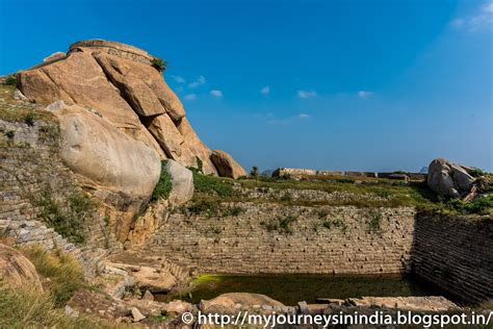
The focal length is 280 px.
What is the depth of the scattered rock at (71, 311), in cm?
473.4
